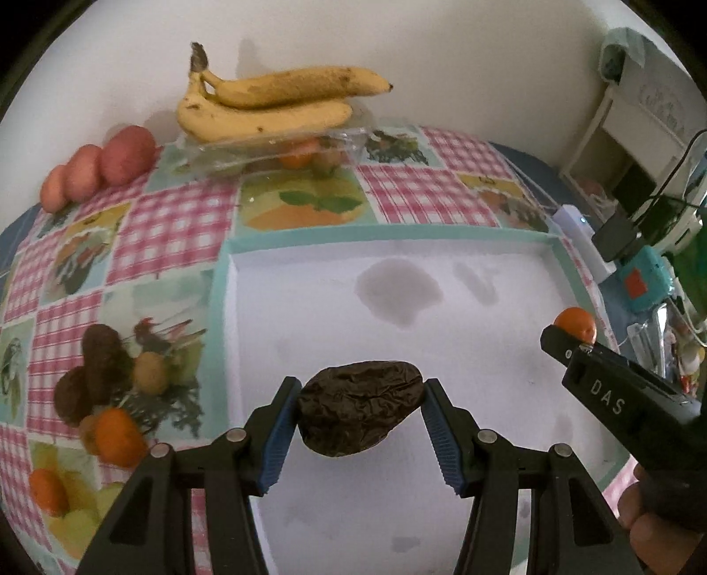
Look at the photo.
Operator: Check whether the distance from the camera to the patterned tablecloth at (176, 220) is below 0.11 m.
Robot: no
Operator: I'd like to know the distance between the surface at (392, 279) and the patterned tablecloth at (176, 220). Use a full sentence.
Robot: The distance from the surface at (392, 279) to the patterned tablecloth at (176, 220) is 0.189 m.
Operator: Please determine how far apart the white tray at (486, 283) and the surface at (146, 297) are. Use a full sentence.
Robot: The straight-line distance between the white tray at (486, 283) and the surface at (146, 297) is 0.261 m.
